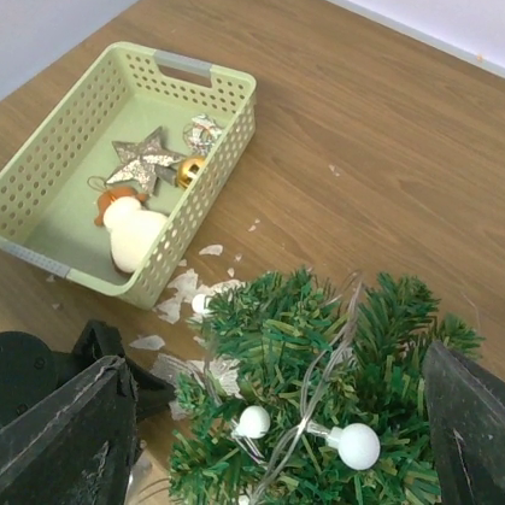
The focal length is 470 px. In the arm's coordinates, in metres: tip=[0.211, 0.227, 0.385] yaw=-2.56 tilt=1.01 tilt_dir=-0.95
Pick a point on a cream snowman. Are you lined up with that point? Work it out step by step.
Cream snowman: pixel (136, 234)
Where the gripper would land, going straight down: (297, 440)
Error right in the picture ≈ -0.178 m
Error up in the picture ≈ 0.235 m
Picture right, in the arm's axes = (cos(yaw), sin(yaw)) = (cos(-2.56), sin(-2.56)) = (-0.836, -0.549)
Picture up, in the arm's axes = (-sin(yaw), cos(yaw)) = (0.549, -0.836)
Move = error right * picture right + error up * picture up = -0.178 * (-0.836, -0.549) + 0.235 * (0.549, -0.836) = (0.278, -0.099) m
Target = tip + move = (0.211, 0.227) + (0.278, -0.099) = (0.489, 0.128) m
Length of the move = sqrt(0.278^2 + (-0.099)^2) = 0.295 m
Lined up (within 0.02 m)? 0.295 >= 0.02, so no
